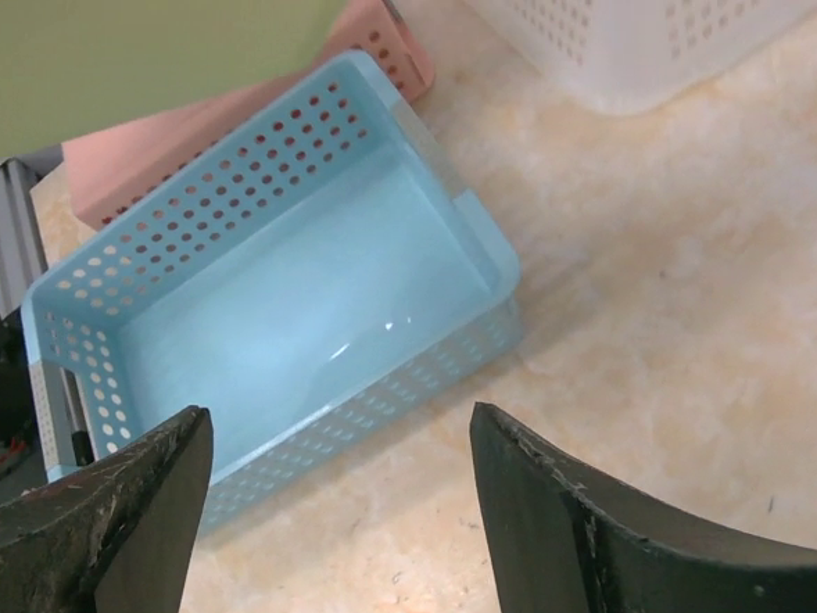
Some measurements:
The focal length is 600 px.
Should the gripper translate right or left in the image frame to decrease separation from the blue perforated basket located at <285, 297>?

left

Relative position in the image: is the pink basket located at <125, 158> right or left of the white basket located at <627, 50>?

left

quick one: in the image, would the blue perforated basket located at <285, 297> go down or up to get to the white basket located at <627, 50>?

up

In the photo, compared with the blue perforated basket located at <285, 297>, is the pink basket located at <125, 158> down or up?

up

